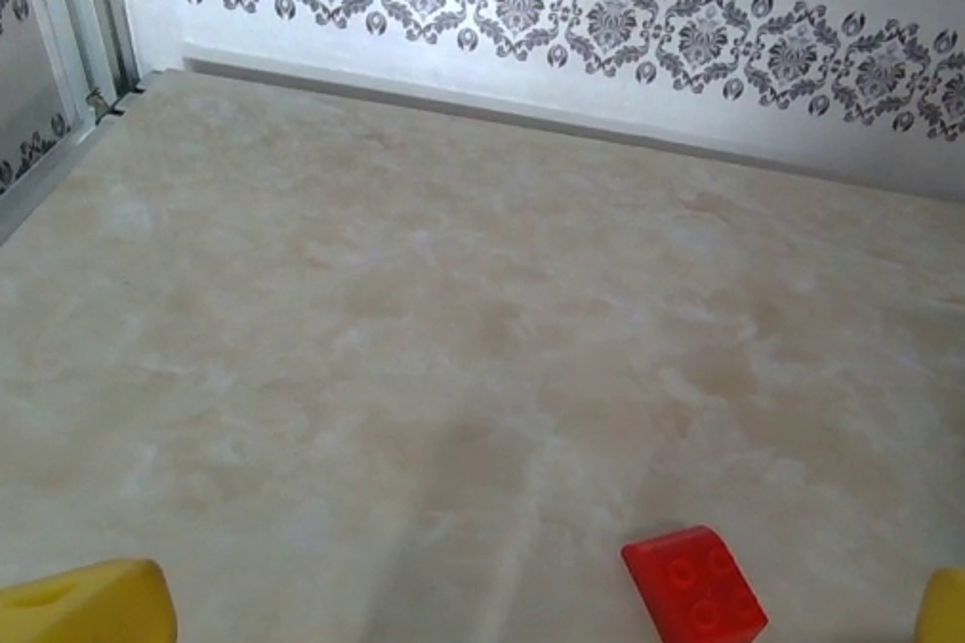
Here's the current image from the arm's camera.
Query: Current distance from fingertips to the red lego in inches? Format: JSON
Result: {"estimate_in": 7.2}
